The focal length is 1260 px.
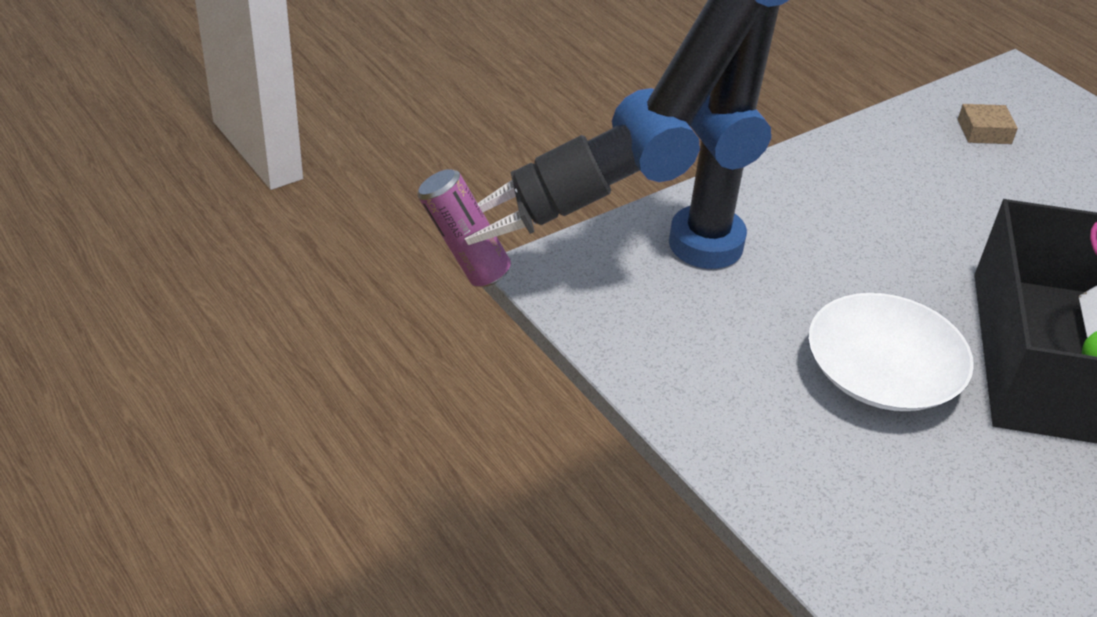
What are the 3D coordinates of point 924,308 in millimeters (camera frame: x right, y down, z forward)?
(435, 0, 1456)

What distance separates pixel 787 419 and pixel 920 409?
0.140m

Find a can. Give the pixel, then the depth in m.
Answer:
[461, 223], 1.384 m

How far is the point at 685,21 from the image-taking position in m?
3.859

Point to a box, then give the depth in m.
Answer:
(987, 124), 1.770 m

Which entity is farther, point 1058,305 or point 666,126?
point 1058,305

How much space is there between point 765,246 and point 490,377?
1.202m

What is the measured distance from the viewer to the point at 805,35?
383.7 cm

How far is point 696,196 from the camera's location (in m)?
1.512

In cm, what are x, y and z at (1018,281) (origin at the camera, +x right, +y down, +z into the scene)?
(51.4, -3.0, 137.7)

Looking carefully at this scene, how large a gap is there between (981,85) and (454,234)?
0.947 m

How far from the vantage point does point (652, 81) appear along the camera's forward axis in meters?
3.600

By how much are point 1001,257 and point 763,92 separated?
2.208 meters

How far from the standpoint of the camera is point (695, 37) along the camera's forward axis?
1330 millimetres

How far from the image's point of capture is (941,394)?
4.549 ft

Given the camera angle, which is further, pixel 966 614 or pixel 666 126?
pixel 666 126

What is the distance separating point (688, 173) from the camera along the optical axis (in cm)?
328.2

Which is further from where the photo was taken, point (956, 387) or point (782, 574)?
point (956, 387)

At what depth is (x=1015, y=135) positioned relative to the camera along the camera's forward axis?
1776 mm
